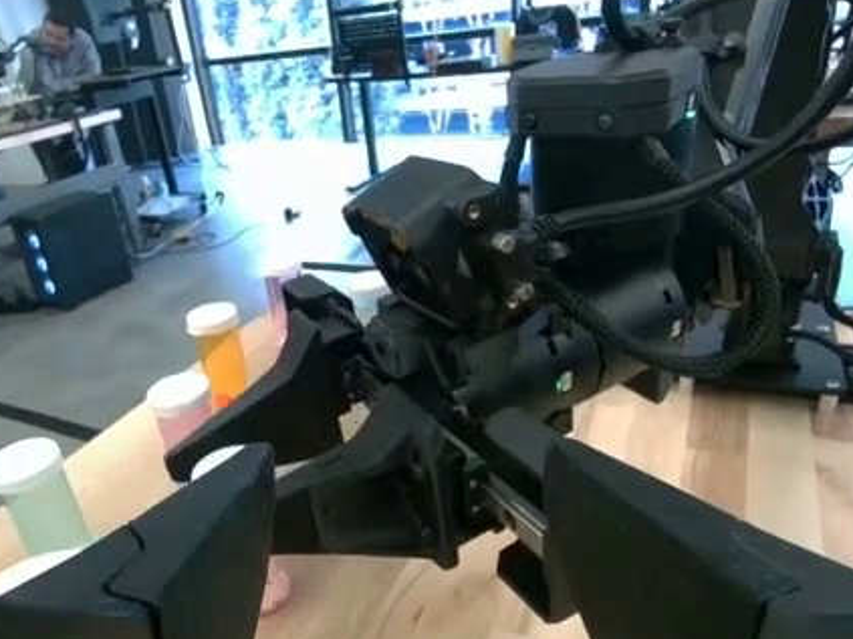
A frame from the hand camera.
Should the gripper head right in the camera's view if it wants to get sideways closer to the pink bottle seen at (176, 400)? no
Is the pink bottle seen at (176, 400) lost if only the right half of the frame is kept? yes
